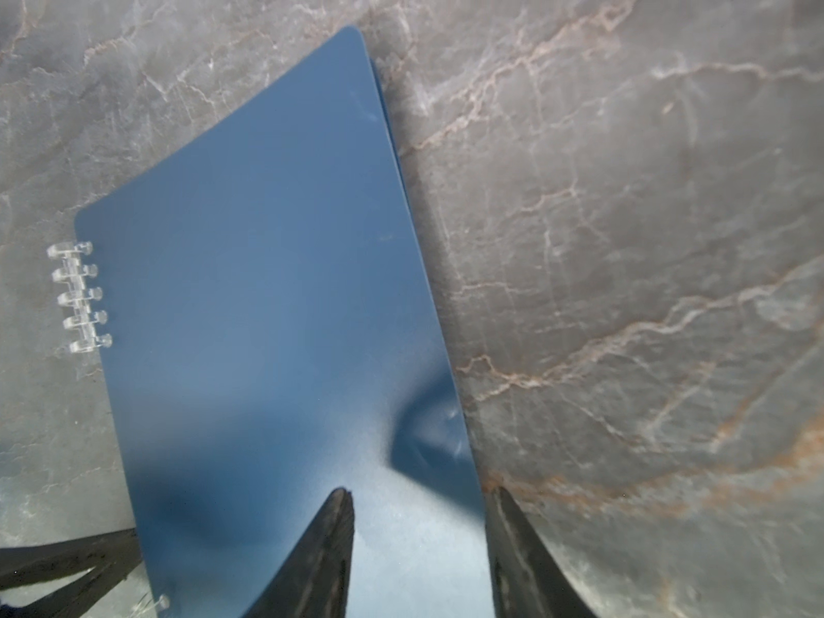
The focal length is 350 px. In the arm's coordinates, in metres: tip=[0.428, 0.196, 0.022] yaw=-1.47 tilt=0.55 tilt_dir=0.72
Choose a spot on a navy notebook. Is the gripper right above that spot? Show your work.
Navy notebook: at (276, 365)
Going straight down, the gripper lands at: (431, 487)
Error right in the image ≈ -0.055 m
Error up in the image ≈ 0.031 m
Image right, in the arm's axes = (cos(yaw), sin(yaw)) = (cos(-1.47), sin(-1.47)) = (0.101, -0.995)
Image up, in the arm's axes = (-sin(yaw), cos(yaw)) = (0.995, 0.101)
Move = error right × image right + error up × image up = -0.055 × (0.101, -0.995) + 0.031 × (0.995, 0.101) = (0.025, 0.058) m
Target = tip + move = (0.428, 0.196) + (0.025, 0.058) = (0.453, 0.254) m
Length of the move = √(0.025² + 0.058²) = 0.063 m
Lined up (within 0.02 m)? 0.063 ≥ 0.02, so no
